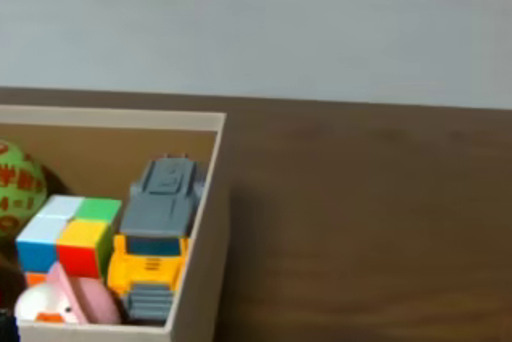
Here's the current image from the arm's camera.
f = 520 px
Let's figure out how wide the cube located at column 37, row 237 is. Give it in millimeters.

Something like 24mm.

